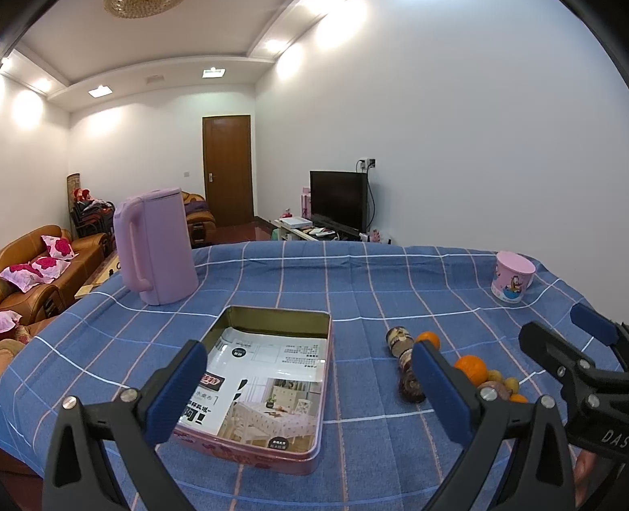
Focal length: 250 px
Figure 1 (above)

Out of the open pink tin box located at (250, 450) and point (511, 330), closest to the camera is the open pink tin box located at (250, 450).
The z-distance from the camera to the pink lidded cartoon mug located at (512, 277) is 384 millimetres.
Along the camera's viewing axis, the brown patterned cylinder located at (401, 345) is 281 millimetres out.
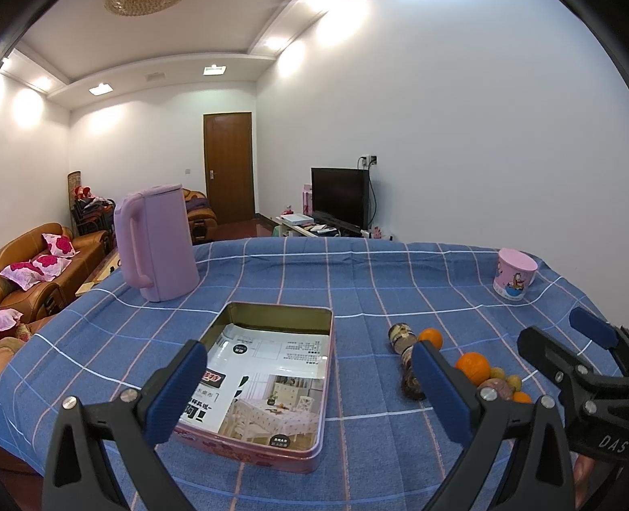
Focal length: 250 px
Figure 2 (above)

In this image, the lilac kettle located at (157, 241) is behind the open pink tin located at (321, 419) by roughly 220 millimetres.
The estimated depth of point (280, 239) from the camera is 543 millimetres.
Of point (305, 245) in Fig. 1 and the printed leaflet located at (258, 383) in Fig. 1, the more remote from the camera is point (305, 245) in Fig. 1.
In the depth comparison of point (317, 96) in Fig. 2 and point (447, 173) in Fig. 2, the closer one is point (447, 173) in Fig. 2.
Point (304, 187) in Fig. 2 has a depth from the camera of 2554 millimetres.
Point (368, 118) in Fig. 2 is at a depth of 1643 millimetres.
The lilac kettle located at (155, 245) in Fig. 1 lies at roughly 380 millimetres from the camera.
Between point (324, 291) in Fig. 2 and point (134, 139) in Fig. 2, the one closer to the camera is point (324, 291) in Fig. 2.
